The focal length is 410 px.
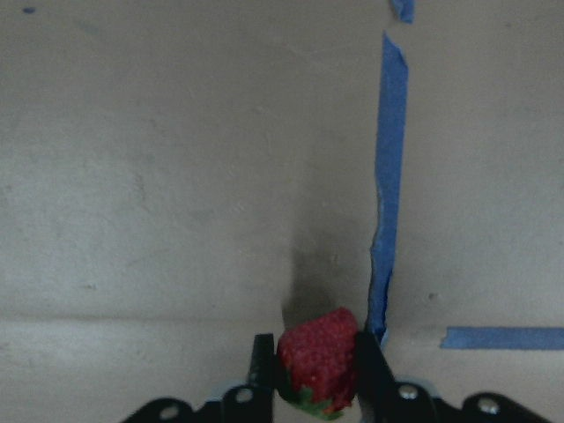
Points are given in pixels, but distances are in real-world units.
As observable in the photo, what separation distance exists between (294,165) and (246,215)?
2.7 centimetres

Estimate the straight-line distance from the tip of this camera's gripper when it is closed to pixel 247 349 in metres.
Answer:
0.029

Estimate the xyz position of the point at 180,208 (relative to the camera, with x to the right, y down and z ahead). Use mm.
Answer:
(-41, 0, 156)

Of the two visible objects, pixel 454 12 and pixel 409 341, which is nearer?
pixel 454 12

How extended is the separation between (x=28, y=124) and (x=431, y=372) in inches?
7.34

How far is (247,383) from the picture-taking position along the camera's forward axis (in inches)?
4.61

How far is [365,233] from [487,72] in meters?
0.073

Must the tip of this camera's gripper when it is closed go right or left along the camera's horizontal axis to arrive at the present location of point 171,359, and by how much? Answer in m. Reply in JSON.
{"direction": "left", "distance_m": 0.059}

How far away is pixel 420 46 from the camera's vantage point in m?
0.144

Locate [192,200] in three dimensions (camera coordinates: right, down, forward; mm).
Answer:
(-36, -3, 156)

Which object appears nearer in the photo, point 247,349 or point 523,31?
point 523,31

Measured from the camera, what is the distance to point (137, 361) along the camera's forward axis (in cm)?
17.0

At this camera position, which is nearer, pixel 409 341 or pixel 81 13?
pixel 81 13

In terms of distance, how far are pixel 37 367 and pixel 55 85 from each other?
11.6 cm

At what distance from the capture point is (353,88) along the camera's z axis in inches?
5.79

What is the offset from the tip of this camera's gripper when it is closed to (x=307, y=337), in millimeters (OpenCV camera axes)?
(-4, -16, -22)

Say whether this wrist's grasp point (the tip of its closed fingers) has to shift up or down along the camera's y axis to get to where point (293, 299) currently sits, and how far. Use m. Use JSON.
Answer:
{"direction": "up", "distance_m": 0.024}

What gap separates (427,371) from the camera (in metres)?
0.171

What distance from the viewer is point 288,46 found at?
144mm

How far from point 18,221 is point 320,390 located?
129 mm

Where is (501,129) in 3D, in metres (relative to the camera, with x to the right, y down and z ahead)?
(0.079, -0.029, 0.150)

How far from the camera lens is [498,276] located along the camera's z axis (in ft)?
0.532

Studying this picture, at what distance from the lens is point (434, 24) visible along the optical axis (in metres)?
0.142

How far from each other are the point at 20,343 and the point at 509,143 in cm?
21.0

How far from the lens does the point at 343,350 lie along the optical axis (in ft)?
0.445
